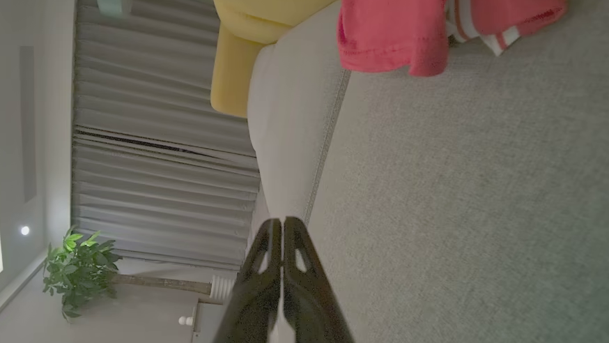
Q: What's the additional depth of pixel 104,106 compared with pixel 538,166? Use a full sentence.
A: Measured from the camera, pixel 104,106 sits behind pixel 538,166 by 10.8 feet.
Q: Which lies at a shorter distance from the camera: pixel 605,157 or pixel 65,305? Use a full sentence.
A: When pixel 605,157 and pixel 65,305 are compared by distance to the camera, the closer is pixel 605,157.
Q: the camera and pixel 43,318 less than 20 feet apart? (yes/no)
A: yes
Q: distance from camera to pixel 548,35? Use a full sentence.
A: In this image, the depth of pixel 548,35 is roughly 0.5 feet.
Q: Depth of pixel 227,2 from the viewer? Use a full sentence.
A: In camera coordinates, pixel 227,2 has a depth of 4.5 feet.
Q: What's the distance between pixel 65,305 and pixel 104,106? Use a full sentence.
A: From pixel 65,305 to pixel 104,106 it is 6.5 feet.
